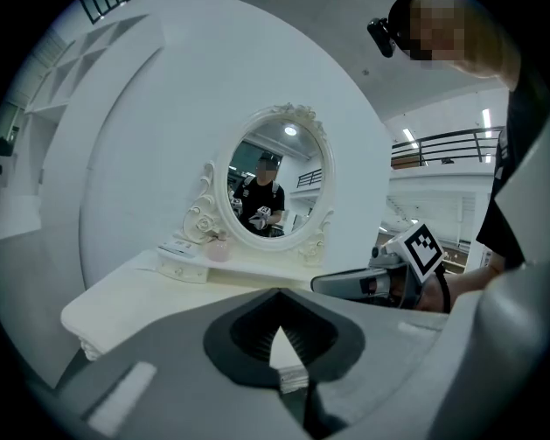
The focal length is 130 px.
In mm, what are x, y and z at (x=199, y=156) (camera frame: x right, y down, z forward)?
(-296, -253, 454)

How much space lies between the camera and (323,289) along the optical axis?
159 millimetres

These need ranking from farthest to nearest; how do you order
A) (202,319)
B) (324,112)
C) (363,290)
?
(324,112) → (363,290) → (202,319)

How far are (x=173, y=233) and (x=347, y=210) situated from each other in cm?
86.4

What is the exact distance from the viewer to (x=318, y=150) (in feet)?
1.99

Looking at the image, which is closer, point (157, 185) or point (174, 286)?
point (174, 286)

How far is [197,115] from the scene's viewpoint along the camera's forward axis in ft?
1.43

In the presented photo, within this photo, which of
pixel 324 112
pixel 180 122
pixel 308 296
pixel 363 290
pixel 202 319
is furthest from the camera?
pixel 324 112

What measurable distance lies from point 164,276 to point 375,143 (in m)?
1.43

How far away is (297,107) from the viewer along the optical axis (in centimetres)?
50.0

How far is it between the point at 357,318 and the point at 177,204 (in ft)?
1.94

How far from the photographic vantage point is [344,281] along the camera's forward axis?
0.498 ft

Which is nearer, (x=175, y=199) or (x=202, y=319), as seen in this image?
(x=202, y=319)

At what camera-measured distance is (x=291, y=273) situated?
20.56 inches

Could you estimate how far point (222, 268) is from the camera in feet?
1.30

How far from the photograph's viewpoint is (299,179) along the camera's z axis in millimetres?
624

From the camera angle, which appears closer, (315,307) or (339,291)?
(315,307)

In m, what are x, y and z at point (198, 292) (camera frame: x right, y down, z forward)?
(-0.236, 0.224, 0.346)

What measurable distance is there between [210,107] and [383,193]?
123.9 centimetres

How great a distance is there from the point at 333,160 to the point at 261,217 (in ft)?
1.51

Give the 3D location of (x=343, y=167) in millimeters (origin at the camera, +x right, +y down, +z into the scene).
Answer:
(377, -293, 659)

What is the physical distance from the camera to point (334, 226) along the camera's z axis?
0.68 m

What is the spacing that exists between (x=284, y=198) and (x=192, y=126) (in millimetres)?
516
